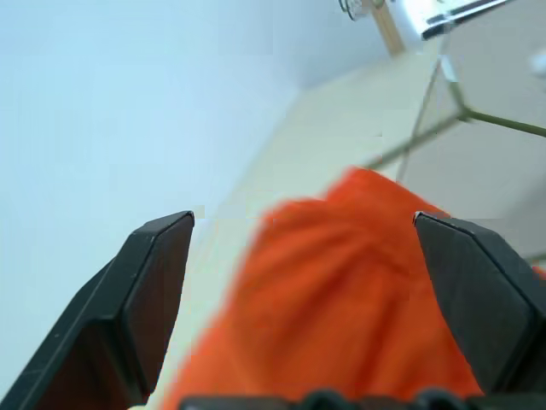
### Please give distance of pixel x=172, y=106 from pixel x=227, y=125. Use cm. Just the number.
12.7

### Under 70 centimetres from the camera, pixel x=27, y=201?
yes

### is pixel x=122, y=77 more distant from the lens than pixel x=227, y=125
no

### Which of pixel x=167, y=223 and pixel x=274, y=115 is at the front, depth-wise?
pixel x=167, y=223

